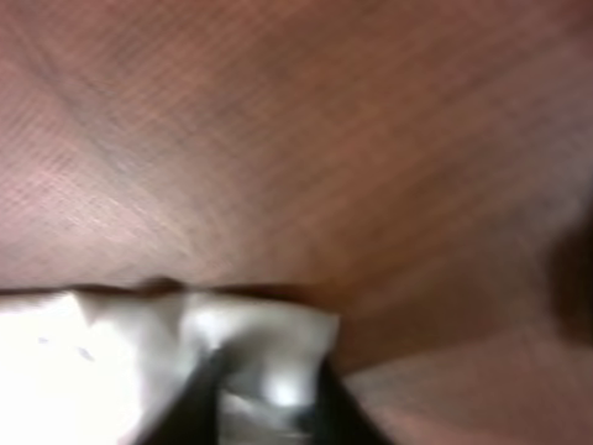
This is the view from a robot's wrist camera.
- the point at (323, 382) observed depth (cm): 7
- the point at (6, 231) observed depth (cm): 10
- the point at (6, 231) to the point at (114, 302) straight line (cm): 3
